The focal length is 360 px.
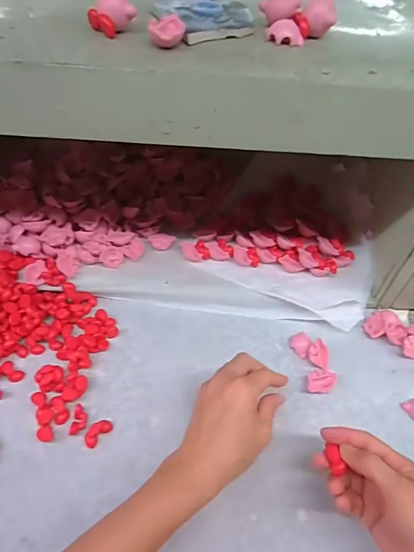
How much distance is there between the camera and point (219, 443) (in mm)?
284

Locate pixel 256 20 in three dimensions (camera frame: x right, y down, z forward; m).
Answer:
(0.045, -0.235, 0.332)

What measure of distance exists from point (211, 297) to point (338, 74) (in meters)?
0.29

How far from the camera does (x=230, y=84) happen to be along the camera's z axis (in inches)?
10.99

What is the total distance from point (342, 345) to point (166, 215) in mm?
310

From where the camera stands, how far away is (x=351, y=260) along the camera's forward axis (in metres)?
0.52

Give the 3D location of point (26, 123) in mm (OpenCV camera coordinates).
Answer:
(-155, -131, 310)

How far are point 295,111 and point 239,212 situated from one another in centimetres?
28.0

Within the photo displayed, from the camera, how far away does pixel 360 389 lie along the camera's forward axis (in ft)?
1.42

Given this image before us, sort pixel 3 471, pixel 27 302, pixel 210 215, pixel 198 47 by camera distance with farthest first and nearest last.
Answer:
pixel 210 215 > pixel 27 302 > pixel 3 471 > pixel 198 47

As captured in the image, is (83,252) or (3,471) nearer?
(3,471)

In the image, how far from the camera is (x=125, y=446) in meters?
0.38

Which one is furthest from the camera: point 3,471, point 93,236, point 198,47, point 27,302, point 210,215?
point 210,215

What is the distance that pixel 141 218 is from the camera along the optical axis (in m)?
0.54

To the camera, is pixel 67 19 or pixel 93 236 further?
pixel 93 236

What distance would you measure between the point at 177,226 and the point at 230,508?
0.37 m

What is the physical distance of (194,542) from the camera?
0.33m

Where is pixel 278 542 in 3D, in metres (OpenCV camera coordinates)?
(0.066, 0.247, 0.335)

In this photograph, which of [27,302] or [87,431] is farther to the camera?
[27,302]

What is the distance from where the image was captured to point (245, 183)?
62.2cm

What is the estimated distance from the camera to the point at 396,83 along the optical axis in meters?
0.28

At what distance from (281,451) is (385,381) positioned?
0.16m

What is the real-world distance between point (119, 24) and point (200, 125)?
0.11 m
